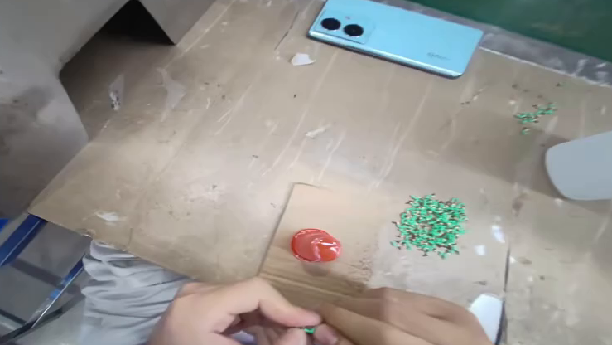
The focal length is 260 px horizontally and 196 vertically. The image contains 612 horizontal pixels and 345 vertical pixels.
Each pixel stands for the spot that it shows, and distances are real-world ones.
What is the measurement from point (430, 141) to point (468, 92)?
3.25 inches

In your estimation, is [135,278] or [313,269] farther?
[135,278]

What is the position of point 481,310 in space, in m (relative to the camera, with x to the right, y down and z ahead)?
(0.145, 0.159, 0.263)

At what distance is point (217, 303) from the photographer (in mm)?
116

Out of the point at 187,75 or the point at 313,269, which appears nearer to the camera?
the point at 313,269

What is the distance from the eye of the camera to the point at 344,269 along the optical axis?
236mm

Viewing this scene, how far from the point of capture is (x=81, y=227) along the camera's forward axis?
18.0 cm

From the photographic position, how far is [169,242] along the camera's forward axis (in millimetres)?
199

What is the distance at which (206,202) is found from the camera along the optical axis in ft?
0.726

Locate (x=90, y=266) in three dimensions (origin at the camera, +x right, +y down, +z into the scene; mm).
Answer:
(-267, 155, 251)

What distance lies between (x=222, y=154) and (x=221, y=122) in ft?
0.141

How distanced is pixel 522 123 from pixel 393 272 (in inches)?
9.17

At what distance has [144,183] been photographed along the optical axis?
0.211m

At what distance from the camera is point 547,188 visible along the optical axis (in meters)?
0.324

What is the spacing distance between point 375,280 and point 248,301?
152 millimetres

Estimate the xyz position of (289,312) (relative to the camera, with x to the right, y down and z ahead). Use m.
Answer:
(-0.008, 0.099, 0.132)

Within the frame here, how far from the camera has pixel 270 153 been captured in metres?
0.256

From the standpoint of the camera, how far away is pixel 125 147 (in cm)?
21.5

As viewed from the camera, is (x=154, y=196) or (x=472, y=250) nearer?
(x=154, y=196)

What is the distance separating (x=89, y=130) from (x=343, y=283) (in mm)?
304

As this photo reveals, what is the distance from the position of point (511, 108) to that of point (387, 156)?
144 mm
